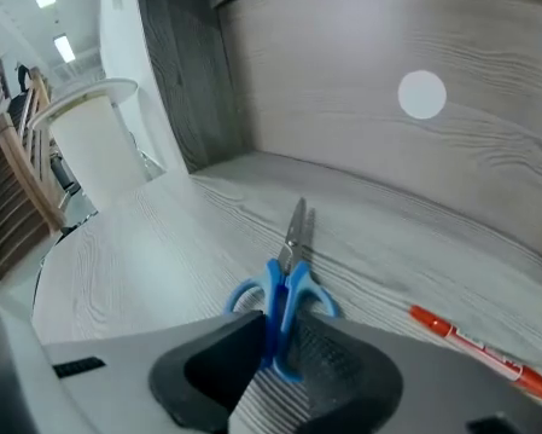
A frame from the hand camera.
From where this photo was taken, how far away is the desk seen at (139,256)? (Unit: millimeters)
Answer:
Around 173 millimeters.
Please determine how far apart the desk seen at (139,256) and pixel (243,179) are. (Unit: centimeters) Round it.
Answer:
About 17 centimeters.
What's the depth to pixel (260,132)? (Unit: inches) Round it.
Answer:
Pixel (260,132) sits about 13 inches away.
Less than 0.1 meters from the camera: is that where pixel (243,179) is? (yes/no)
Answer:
No.
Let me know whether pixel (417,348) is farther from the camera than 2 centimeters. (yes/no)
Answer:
Yes.
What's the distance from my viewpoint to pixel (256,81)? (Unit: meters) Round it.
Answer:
Roughly 0.26 meters from the viewpoint.
